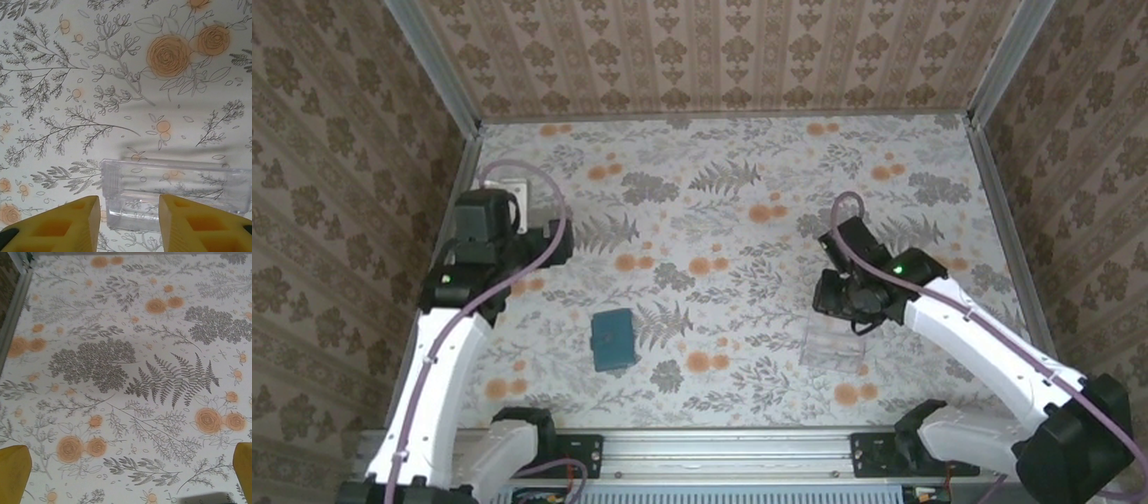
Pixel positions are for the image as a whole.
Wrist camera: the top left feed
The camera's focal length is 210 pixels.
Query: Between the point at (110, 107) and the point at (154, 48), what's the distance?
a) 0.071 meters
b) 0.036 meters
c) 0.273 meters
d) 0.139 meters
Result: a)
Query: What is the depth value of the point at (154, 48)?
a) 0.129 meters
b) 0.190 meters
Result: b)
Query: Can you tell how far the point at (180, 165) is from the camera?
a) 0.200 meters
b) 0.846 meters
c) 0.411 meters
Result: a)
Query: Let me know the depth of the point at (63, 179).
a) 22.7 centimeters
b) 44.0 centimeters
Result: a)
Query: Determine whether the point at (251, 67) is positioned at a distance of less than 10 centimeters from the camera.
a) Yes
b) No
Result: b)
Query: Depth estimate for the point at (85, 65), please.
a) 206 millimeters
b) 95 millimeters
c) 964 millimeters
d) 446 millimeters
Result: a)
